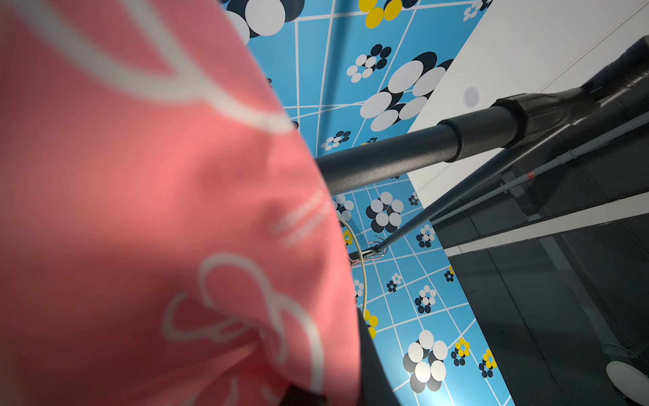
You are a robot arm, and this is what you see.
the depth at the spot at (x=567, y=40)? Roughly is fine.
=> Roughly 113 centimetres from the viewpoint.
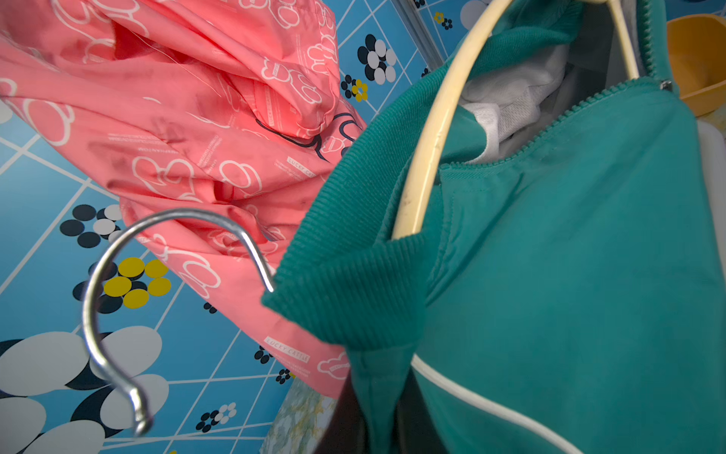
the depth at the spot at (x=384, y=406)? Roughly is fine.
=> Roughly 7 centimetres from the viewpoint.
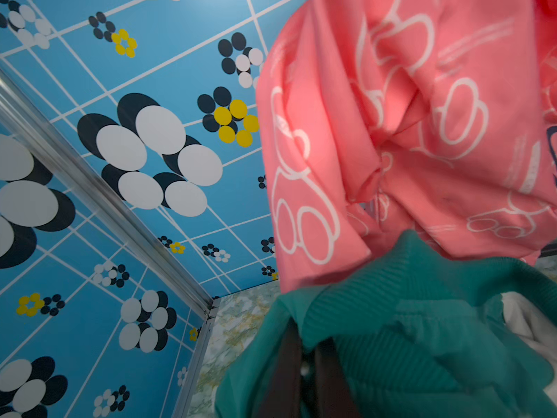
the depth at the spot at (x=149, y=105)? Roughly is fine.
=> Roughly 46 centimetres from the viewpoint.
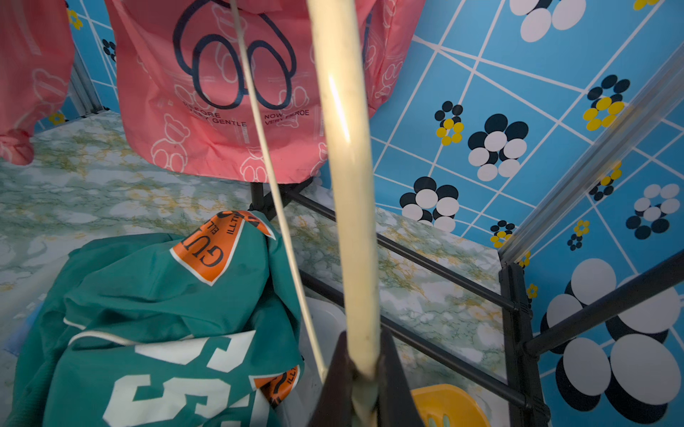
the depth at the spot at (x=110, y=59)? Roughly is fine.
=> Roughly 57 centimetres from the viewpoint.
